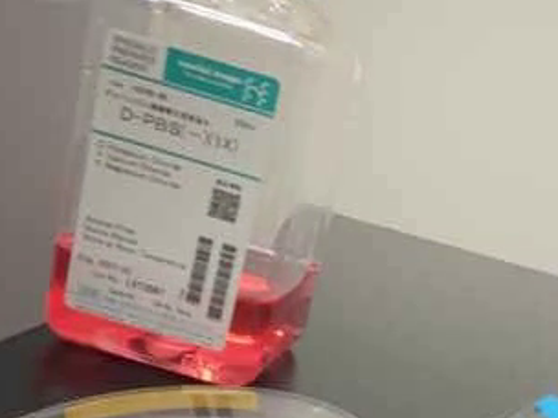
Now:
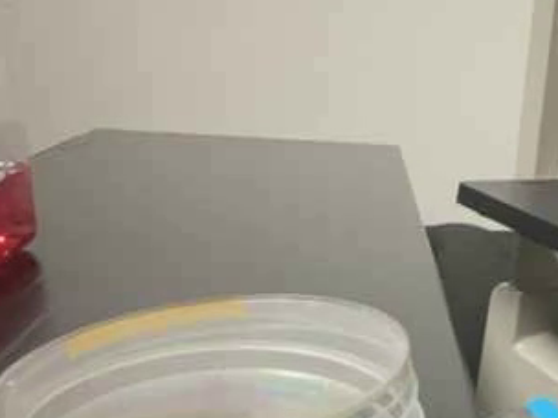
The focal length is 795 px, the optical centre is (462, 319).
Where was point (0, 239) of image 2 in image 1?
[280, 336]
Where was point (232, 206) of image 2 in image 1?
[468, 328]
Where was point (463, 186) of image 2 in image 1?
out of view
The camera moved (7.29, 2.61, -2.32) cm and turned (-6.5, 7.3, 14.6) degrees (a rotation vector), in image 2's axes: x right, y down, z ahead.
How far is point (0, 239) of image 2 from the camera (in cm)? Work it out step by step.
In image 1: (280, 336)
Lens distortion: too large to triangulate
Estimated depth ≈ 31.6 cm
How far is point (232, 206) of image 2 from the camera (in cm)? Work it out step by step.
In image 1: (468, 328)
Lens distortion: small
Without the rotation = (468, 328) rotated by (6.5, -7.3, -14.6) degrees = (358, 249)
Shift in x = 358 − 232 = 126 px
Pixels from centre = 358 − 462 = -104 px
Depth = (focal length × move right − pixels from centre × move ahead) ÷ shift = (795 × 7.29 − (-104) × (-2.32)) ÷ 126 = (5795.55 − 241.28) ÷ 126 = 5554.27 ÷ 126 = 44.1 cm
